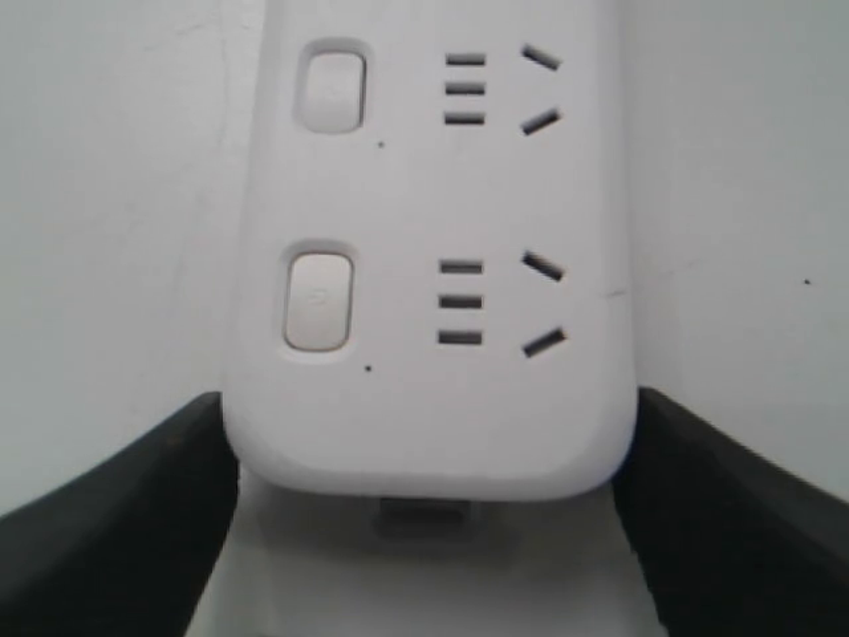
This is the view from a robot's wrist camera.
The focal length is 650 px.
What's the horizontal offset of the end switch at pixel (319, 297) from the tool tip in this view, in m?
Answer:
left by 0.018 m
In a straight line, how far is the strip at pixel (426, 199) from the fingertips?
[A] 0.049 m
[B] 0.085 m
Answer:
A
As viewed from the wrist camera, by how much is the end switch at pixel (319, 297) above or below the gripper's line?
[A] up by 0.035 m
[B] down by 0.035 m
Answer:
A
